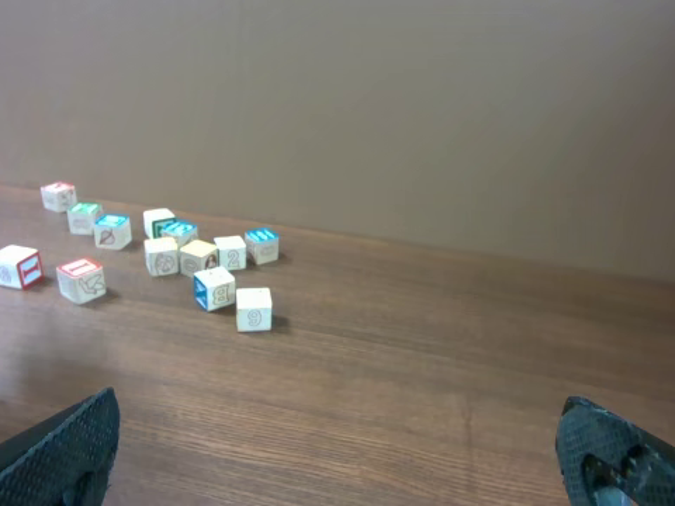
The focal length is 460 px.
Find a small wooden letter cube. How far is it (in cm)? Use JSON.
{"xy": [200, 252], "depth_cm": 48.2}
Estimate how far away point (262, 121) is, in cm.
59.1
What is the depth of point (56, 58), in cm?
58.8
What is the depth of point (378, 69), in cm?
54.7
